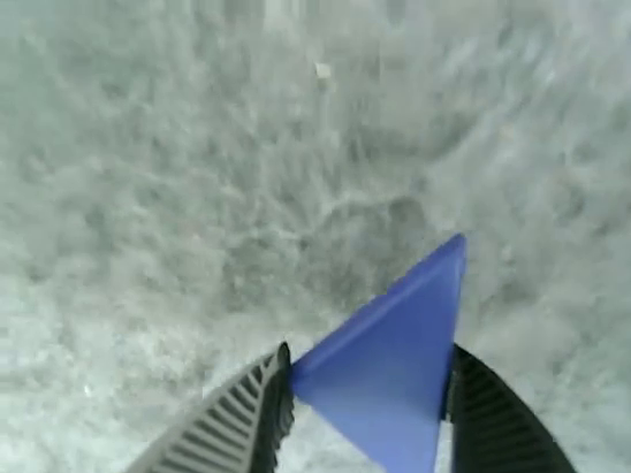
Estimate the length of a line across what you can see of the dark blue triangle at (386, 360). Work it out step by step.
True span ≈ 3.1 cm
Endpoints: (313, 349), (449, 370)
Span in pixels = √((449 − 313)² + (370 − 349)²) = 138 px
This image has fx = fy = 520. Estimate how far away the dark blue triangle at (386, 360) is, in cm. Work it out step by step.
Depth = focal length × true span / span in pixels = 520 × 3.1 / 138 = 11.7 cm
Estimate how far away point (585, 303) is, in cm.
14.3
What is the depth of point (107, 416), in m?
0.155
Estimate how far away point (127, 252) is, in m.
0.132
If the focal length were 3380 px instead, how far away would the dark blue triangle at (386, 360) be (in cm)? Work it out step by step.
Depth = focal length × true span / span in pixels = 3380 × 3.1 / 138 = 75.9 cm
